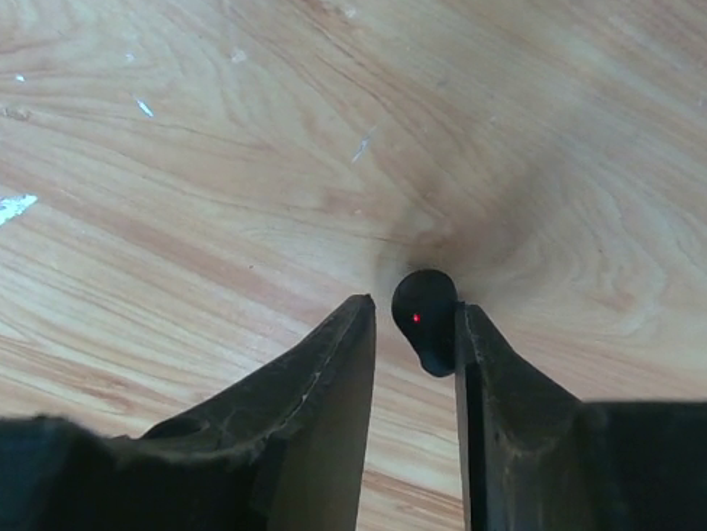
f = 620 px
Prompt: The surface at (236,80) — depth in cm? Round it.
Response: ~13cm.

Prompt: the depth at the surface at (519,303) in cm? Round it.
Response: ~16cm.

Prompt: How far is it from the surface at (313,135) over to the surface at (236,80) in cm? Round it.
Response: ~2cm.

